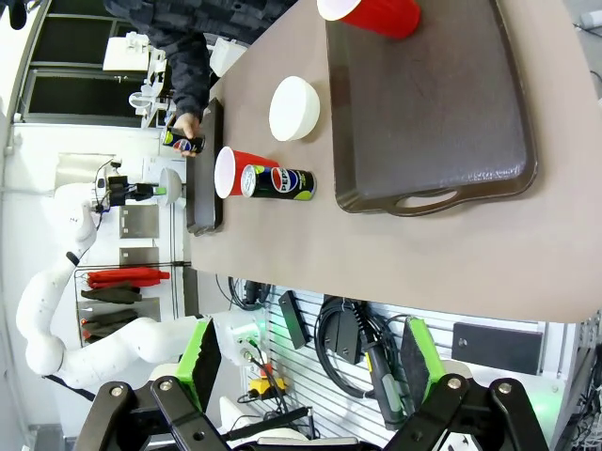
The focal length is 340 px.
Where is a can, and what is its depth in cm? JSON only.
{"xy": [260, 180], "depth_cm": 50.7}
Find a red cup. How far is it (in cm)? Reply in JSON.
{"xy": [389, 18], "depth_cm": 34.4}
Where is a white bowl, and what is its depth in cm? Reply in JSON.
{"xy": [295, 102], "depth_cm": 53.1}
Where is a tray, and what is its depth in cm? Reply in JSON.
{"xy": [431, 117], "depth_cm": 37.3}
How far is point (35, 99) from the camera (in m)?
2.575
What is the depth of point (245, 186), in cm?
53.1
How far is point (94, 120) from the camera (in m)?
3.010
